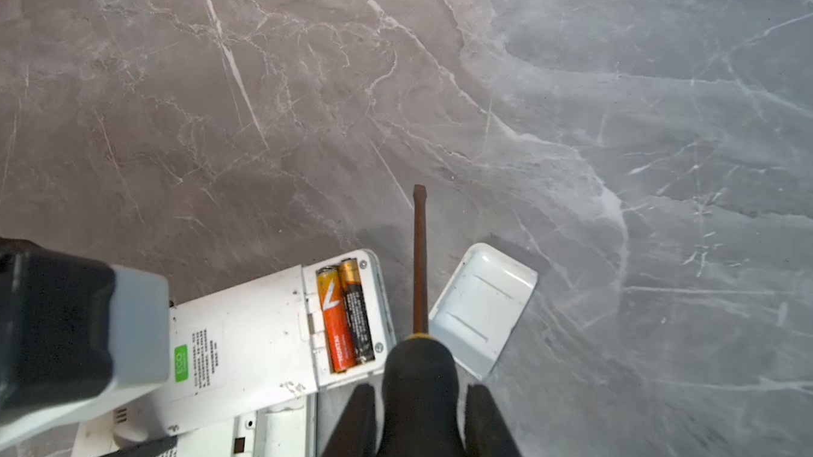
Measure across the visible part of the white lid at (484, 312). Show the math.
Physical size ≈ 3.9 cm
Endpoints: (444, 290), (512, 327)
Size in the image = sqrt((512 - 444)^2 + (327 - 290)^2) = 77 px
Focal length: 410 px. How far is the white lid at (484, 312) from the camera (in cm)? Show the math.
Depth = focal length * physical size / size in the image = 410 * 3.9 / 77 = 20.8 cm
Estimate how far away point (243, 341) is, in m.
0.191
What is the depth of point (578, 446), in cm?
17.6
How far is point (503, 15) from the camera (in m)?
0.305
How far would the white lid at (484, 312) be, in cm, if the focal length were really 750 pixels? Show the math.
Depth = focal length * physical size / size in the image = 750 * 3.9 / 77 = 38.0 cm
